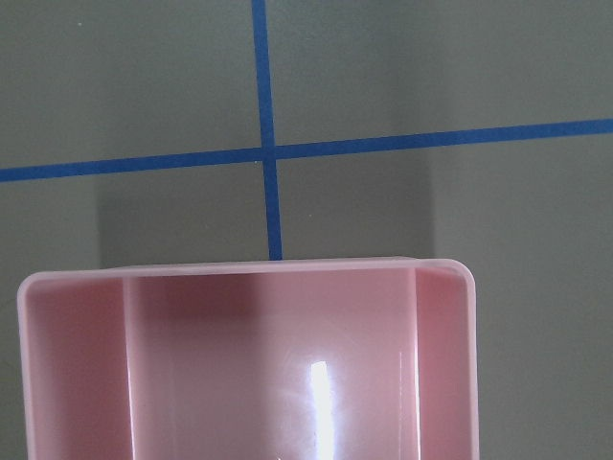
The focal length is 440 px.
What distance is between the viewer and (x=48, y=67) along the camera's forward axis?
0.341 metres

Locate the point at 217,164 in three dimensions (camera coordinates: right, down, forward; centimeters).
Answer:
(-6.9, -4.9, 33.9)

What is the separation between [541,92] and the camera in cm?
32.5

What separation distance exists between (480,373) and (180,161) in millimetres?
280

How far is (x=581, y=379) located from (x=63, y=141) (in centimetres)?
43.6

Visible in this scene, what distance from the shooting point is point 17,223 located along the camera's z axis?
13.73 inches

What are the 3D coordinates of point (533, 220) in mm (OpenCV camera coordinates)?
(169, -6, 330)

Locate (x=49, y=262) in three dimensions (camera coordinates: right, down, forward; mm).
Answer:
(-204, 26, 349)

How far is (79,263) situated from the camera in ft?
1.141

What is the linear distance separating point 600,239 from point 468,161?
0.113 meters

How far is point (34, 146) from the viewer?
13.58 inches

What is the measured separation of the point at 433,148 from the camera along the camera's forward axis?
1.084 feet

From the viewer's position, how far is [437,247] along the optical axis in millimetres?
334

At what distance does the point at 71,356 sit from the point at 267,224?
157 millimetres

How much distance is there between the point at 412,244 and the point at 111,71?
265mm

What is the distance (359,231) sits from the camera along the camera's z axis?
0.336 meters

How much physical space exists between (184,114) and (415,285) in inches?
8.57

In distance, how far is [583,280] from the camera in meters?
0.330
